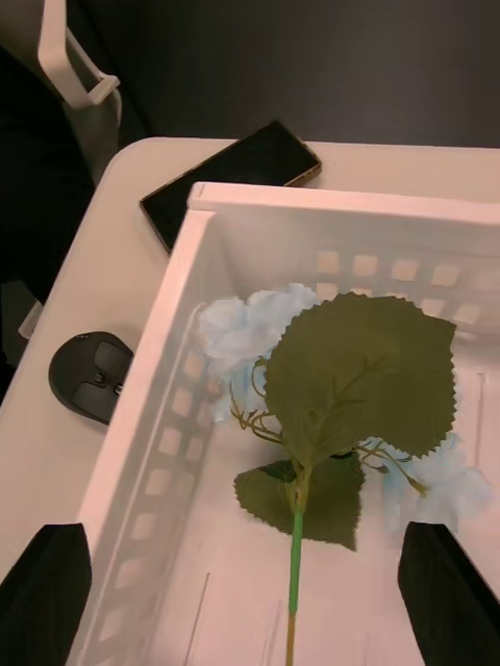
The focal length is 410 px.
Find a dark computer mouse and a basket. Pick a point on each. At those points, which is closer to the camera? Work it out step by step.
Dark computer mouse: at (92, 374), depth ≈ 32.5 cm
Basket: at (157, 417), depth ≈ 23.7 cm
Depths: 23.7 < 32.5
Answer: basket
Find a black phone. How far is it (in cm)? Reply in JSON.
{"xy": [242, 161], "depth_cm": 39.1}
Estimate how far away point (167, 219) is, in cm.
39.0
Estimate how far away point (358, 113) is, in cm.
136.0
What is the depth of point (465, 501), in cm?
26.5
